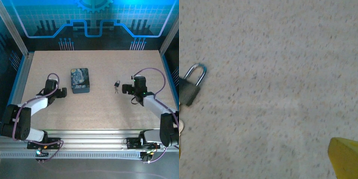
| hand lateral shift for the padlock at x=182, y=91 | 8.6 cm left |
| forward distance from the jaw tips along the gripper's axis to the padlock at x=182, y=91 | 9.6 cm |
